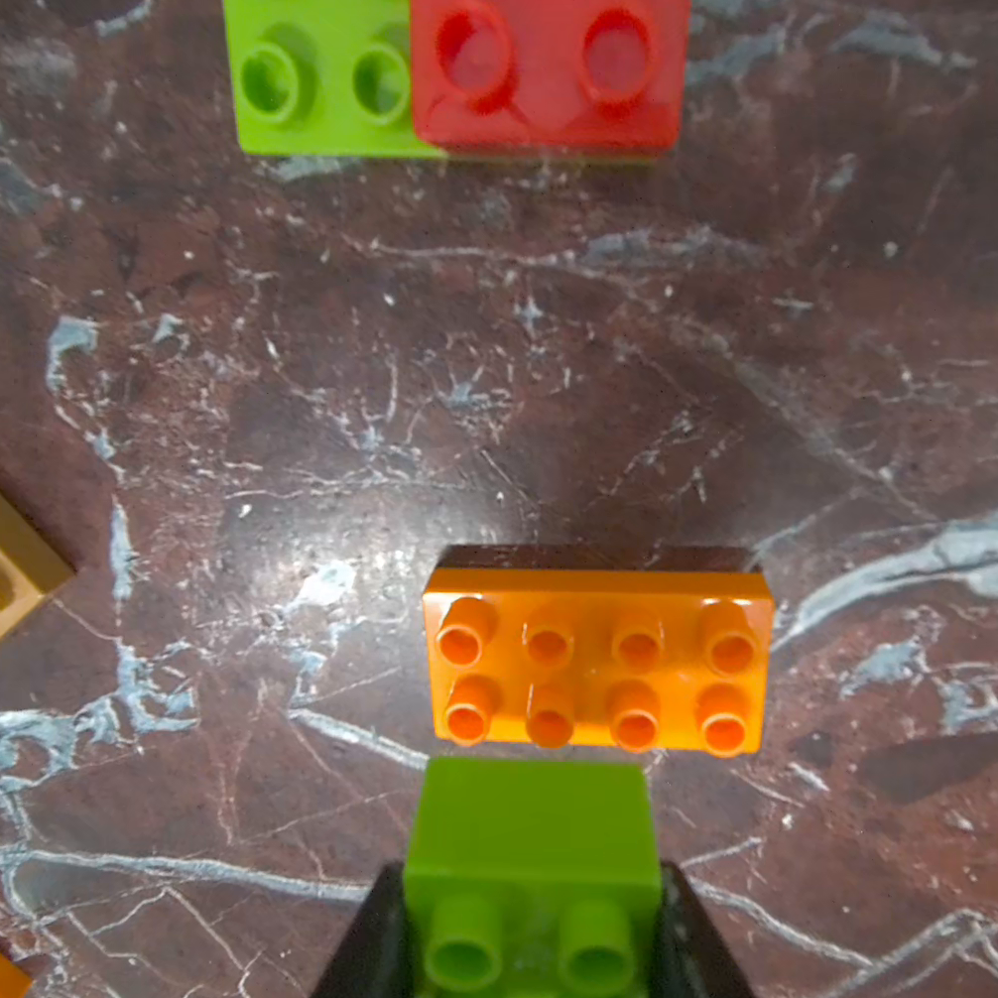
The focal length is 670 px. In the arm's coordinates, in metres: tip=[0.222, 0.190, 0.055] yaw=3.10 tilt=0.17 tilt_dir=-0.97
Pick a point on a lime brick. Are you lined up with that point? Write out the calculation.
Lime brick: at (532, 835)
Spot straight below the gripper: (530, 895)
Error right in the image ≈ 0.000 m
Error up in the image ≈ 0.013 m
Image right, in the arm's axes = (cos(yaw), sin(yaw)) = (cos(3.10), sin(3.10)) = (-0.999, 0.042)
Image up, in the arm's axes = (-sin(yaw), cos(yaw)) = (-0.042, -0.999)
Move = error right * image right + error up * image up = 0.000 * (-0.999, 0.042) + 0.013 * (-0.042, -0.999) = (-0.001, -0.013) m
Goal = tip + move = (0.222, 0.190) + (-0.001, -0.013) = (0.221, 0.177) m
Distance to move = sqrt((-0.001)^2 + (-0.013)^2) = 0.013 m
Lined up (within 0.02 m)? 0.013 < 0.02, so yes
